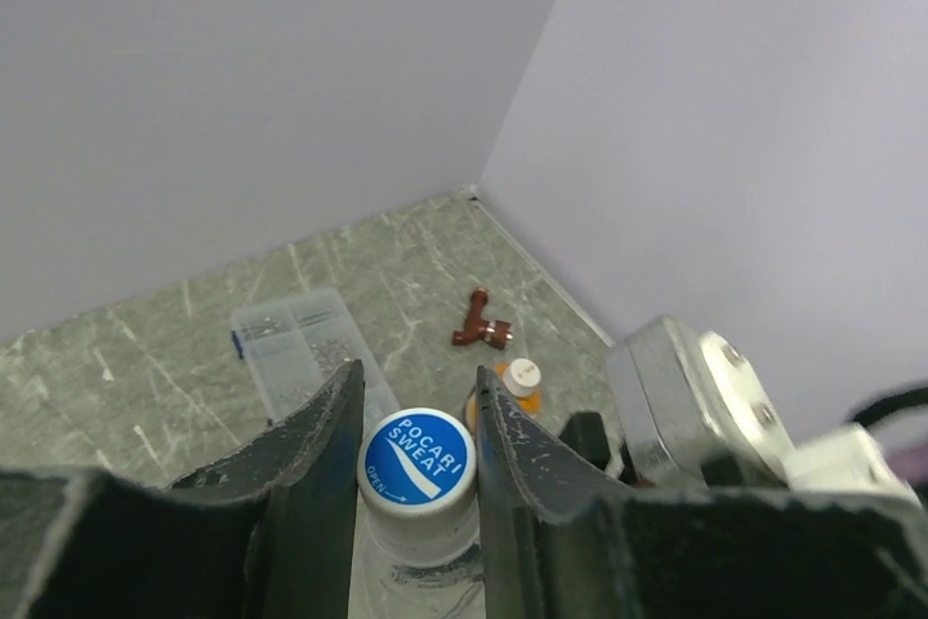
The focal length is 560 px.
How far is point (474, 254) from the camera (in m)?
0.89
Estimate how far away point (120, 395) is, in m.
0.59
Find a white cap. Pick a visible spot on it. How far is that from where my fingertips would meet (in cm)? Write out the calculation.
Where the fingertips would meet: pixel (425, 378), depth ≈ 14.9 cm
White cap: pixel (416, 451), depth ≈ 12.2 cm
Forward = object depth - fingertip depth = 12.2 - 14.9 = -2.7 cm
Right of the fingertips ≈ -0.1 cm
Down from the fingertips ≈ 1.3 cm
Straight-line distance = √(forward² + right² + down²) = √((-2.7)² + (-0.1)² + 1.3²) = 3.0 cm
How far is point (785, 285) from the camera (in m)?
0.69
